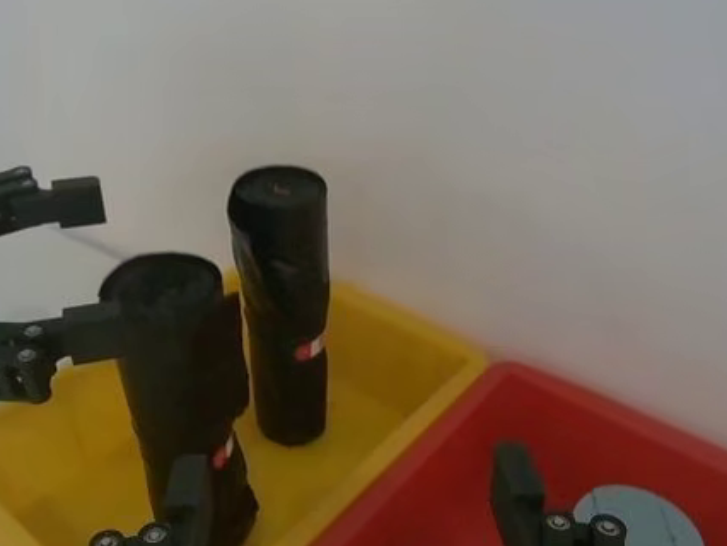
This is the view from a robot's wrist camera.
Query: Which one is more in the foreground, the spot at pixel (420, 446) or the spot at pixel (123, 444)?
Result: spot at pixel (420, 446)
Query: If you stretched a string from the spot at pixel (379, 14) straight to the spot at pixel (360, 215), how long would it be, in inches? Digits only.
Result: 4.5
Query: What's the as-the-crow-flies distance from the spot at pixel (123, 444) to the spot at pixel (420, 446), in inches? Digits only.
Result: 7.3
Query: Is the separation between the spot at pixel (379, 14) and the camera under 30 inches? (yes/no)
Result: Yes.
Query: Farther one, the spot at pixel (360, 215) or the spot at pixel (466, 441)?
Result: spot at pixel (360, 215)
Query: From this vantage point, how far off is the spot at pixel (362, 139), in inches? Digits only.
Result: 15.4
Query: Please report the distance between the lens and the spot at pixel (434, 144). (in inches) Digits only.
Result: 14.3
